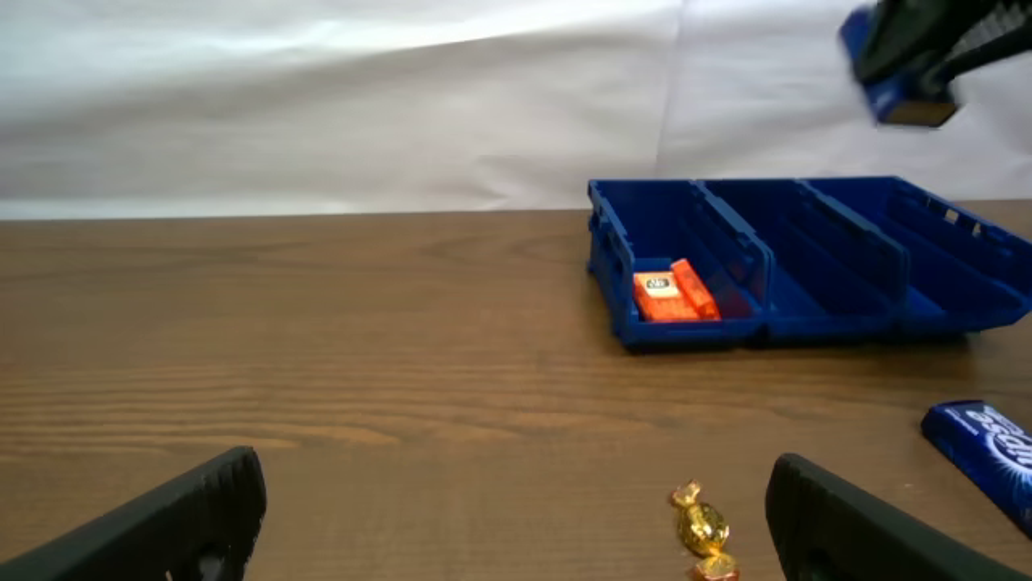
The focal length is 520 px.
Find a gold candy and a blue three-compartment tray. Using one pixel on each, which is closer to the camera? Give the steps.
Gold candy: at (703, 531), depth ≈ 25.7 cm
Blue three-compartment tray: at (847, 259), depth ≈ 40.8 cm
Depths: 25.7 < 40.8
Answer: gold candy
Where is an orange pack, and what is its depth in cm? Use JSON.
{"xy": [665, 307], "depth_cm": 38.9}
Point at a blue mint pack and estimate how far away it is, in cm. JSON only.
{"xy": [987, 444], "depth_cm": 28.6}
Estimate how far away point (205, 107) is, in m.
0.562
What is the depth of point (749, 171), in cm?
59.7
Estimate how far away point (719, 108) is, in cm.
55.9
